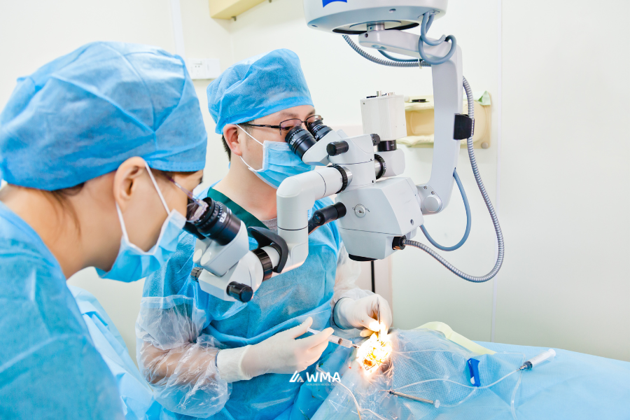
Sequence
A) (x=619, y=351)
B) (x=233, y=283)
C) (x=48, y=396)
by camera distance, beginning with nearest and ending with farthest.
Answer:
(x=48, y=396) < (x=233, y=283) < (x=619, y=351)

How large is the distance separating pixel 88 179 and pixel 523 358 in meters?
1.20

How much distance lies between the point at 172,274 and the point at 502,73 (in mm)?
1322

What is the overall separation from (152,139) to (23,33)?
6.17 ft

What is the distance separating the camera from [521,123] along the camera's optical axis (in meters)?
1.40

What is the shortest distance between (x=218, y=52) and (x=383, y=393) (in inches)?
94.4

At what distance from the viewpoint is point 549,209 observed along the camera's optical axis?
1.39 m

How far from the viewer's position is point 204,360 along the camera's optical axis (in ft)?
3.44

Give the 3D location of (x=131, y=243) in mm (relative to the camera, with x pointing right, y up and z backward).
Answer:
(-306, -57, -645)

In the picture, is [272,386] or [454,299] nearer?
[272,386]

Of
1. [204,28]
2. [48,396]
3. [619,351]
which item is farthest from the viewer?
[204,28]

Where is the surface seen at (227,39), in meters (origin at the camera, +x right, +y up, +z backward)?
(-0.61, 1.19, -2.69)

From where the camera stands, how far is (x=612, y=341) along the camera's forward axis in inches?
51.8

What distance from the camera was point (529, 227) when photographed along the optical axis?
146 cm

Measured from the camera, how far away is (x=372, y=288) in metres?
2.00

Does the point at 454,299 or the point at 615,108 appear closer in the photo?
the point at 615,108

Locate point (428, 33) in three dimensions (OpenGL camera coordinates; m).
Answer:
(0.49, 0.76, -1.66)

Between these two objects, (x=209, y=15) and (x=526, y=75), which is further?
(x=209, y=15)

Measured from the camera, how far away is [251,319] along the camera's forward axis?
44.4 inches

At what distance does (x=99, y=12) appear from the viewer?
2.12 metres

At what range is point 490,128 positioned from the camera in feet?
4.85

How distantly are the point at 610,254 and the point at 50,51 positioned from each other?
8.65ft

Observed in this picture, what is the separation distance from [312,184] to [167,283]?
1.82 feet
